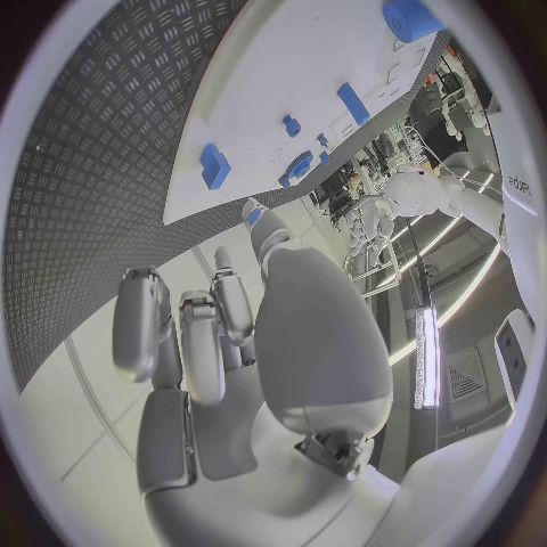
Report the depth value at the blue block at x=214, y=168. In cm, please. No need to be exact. 11 centimeters
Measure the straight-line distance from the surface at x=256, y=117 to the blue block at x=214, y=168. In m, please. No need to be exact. 0.05 meters
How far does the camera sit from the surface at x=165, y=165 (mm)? 101 millimeters
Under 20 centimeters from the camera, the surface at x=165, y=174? yes
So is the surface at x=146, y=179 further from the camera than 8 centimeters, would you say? yes
